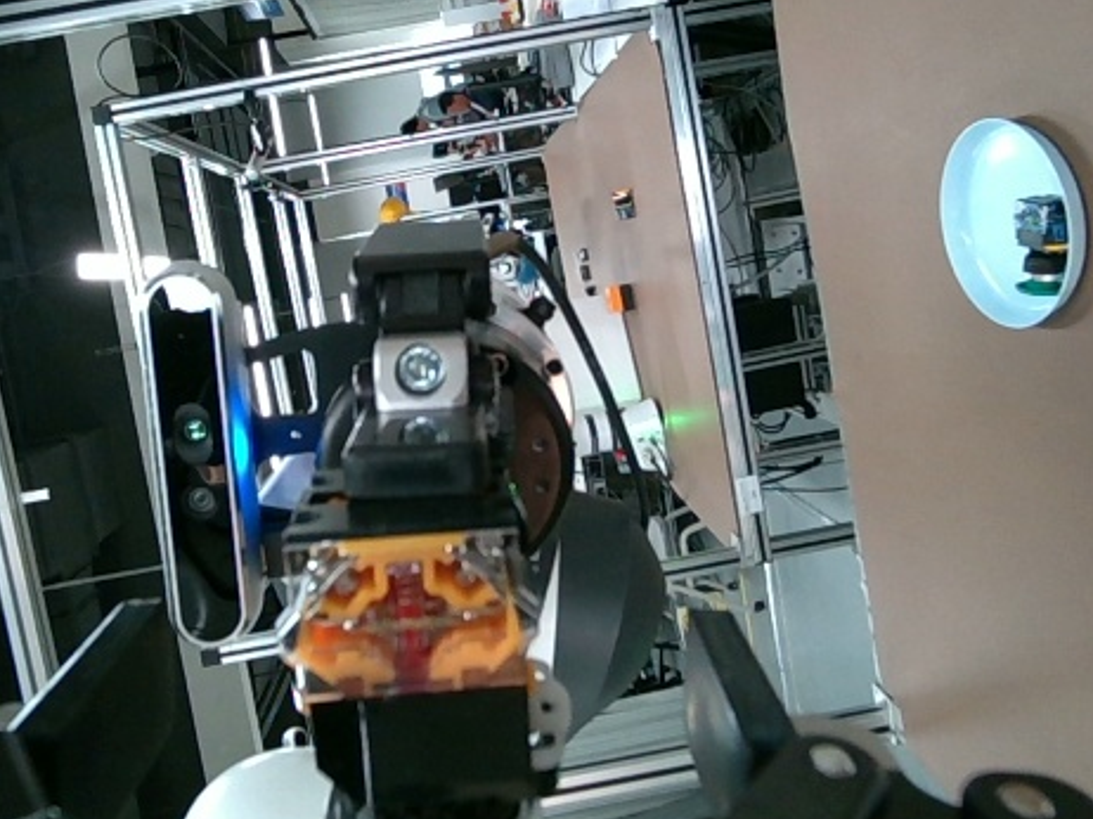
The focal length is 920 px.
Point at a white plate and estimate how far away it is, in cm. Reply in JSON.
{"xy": [1001, 164], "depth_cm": 78.3}
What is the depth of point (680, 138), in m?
1.890
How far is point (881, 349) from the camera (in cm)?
110.5
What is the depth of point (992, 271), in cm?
82.1
